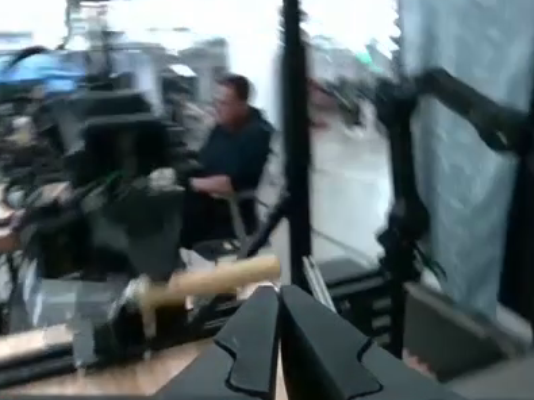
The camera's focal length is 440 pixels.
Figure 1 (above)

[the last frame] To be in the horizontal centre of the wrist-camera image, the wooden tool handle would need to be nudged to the right.
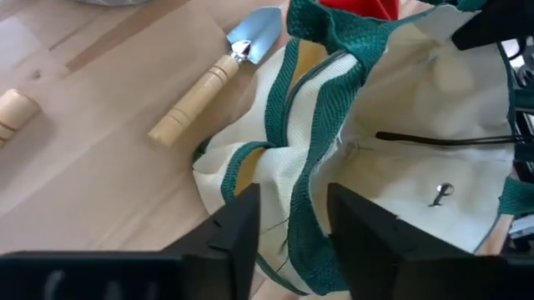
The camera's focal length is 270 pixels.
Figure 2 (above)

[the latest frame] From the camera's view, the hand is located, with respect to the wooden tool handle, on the right.
